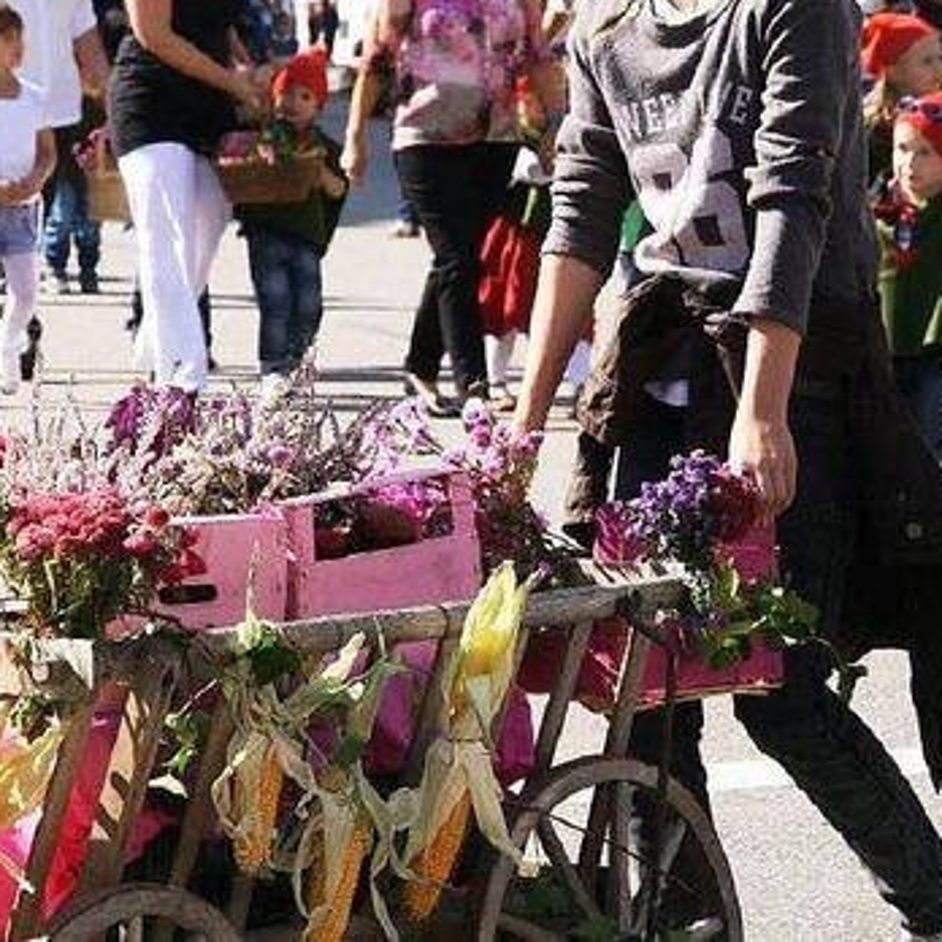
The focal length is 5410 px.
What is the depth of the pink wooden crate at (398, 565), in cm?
673.1
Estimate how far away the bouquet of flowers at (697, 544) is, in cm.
696.4
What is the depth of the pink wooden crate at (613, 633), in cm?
712.6
